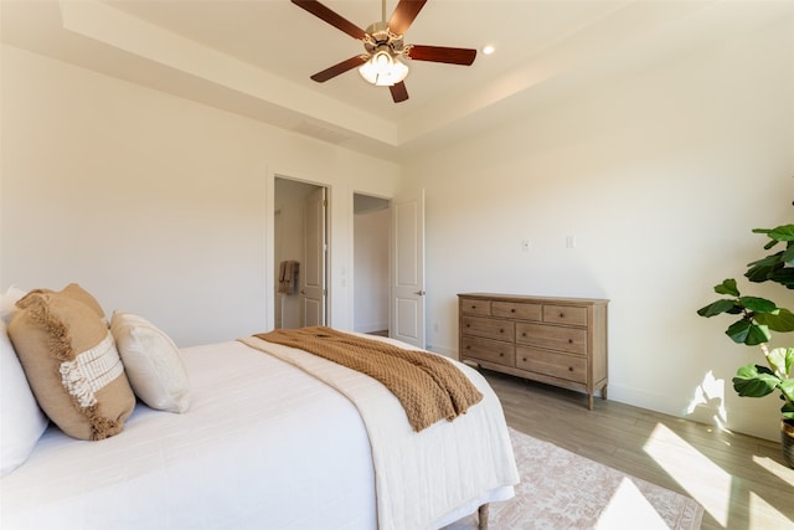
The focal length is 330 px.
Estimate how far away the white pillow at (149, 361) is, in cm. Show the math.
Endpoints: (132, 314), (173, 413)
Physical span: about 35.1 cm
Span in the image = sqrt((173 - 132)^2 + (413 - 314)^2) = 107 px
Depth = focal length * physical span / span in the image = 330 * 35.1 / 107 = 108.3 cm
